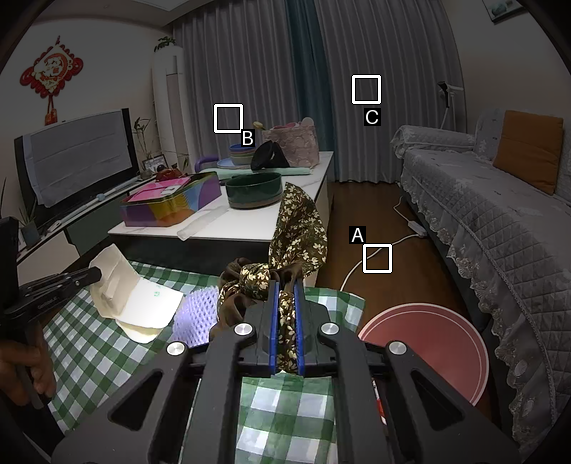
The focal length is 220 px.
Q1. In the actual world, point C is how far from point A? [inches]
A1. 64.5 inches.

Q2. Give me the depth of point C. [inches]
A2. 63.9 inches.

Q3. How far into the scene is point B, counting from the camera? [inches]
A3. 80.7 inches.

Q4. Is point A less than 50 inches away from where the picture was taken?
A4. Yes.

